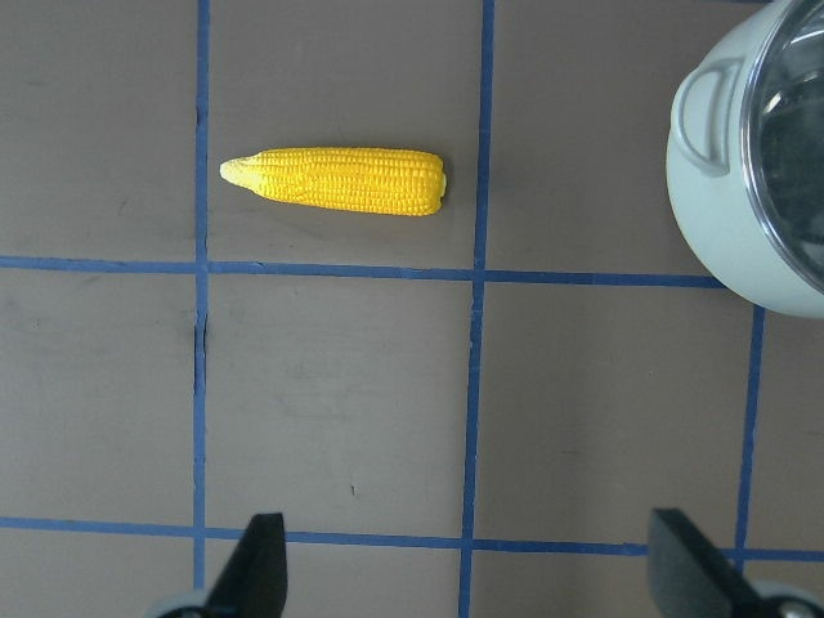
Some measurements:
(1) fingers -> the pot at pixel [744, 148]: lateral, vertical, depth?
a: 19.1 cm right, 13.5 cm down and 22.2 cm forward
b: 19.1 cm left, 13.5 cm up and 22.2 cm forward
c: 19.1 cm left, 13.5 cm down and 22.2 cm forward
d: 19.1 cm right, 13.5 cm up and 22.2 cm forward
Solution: d: 19.1 cm right, 13.5 cm up and 22.2 cm forward
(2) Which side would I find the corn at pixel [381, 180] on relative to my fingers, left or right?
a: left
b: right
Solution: a: left
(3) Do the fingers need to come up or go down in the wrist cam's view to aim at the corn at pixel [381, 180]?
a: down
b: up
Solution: b: up
